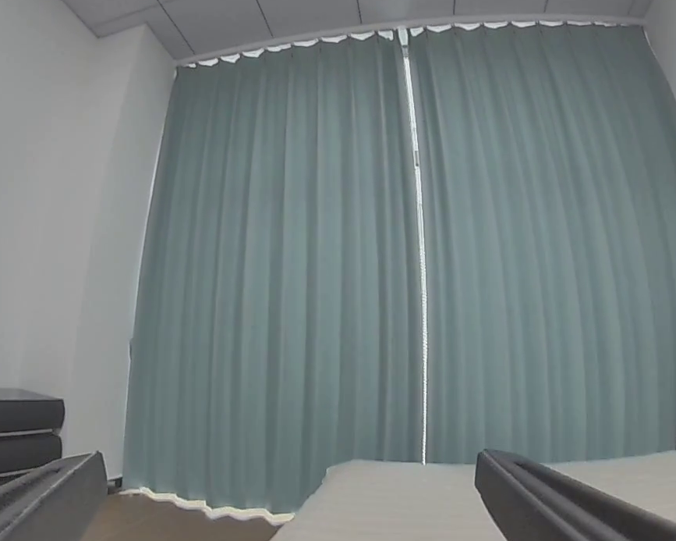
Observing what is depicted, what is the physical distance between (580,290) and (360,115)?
4.934ft

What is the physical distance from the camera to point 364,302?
2015 mm

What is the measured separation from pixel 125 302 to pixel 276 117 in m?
1.429

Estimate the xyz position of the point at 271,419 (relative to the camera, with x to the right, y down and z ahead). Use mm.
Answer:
(-321, 747, 1945)

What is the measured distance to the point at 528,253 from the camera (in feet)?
6.389

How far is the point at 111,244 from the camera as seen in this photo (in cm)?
200.9

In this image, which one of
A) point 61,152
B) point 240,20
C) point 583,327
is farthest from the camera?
point 240,20

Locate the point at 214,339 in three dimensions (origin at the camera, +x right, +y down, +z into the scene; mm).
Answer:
(-653, 370, 2087)

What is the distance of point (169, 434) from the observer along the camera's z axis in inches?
78.52

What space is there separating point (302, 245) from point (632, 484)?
1.759m

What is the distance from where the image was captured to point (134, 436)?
6.618 ft

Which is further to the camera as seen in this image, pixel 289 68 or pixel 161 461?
pixel 289 68

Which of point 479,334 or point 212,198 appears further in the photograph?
point 212,198

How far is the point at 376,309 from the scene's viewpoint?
6.550 feet

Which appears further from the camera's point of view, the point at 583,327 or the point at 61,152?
the point at 61,152

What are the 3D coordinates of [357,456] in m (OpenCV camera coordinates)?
(0.106, 0.880, 1.841)

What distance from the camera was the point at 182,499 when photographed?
190.5 cm

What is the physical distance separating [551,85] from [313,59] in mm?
1484

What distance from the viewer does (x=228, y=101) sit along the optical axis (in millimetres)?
2483

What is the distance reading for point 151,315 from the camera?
85.72 inches

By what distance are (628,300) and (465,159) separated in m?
1.106

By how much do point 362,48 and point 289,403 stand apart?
2162 millimetres

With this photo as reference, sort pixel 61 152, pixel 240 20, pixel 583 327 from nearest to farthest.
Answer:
1. pixel 583 327
2. pixel 61 152
3. pixel 240 20
